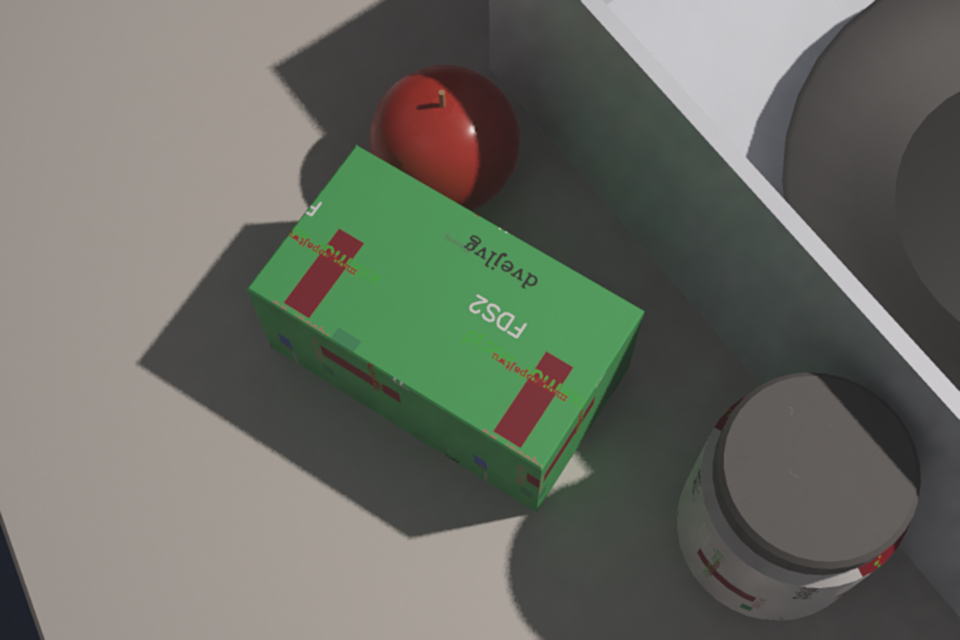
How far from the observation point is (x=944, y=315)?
0.580 metres

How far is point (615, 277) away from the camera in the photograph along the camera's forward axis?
0.597 metres

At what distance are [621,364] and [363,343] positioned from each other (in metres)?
0.105

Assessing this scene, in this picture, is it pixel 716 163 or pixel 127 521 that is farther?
pixel 127 521

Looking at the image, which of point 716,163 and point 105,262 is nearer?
point 716,163

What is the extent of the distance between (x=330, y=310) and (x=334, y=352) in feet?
0.058

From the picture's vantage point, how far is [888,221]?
0.596 m

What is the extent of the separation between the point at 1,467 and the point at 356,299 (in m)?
0.171

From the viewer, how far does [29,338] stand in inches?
23.18

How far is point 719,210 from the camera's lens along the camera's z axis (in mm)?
511

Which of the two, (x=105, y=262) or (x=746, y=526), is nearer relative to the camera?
(x=746, y=526)

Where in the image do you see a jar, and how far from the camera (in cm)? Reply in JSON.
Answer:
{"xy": [798, 496], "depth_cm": 46.4}

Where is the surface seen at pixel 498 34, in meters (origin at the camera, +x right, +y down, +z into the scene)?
(0.008, -0.124, 0.600)

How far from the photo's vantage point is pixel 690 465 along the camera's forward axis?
56.6 cm

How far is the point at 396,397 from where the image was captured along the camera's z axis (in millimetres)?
532

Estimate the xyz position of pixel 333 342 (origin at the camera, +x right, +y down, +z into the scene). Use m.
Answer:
(-0.055, 0.008, 0.517)

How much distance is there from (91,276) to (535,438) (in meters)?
0.221

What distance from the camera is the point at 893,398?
479 millimetres
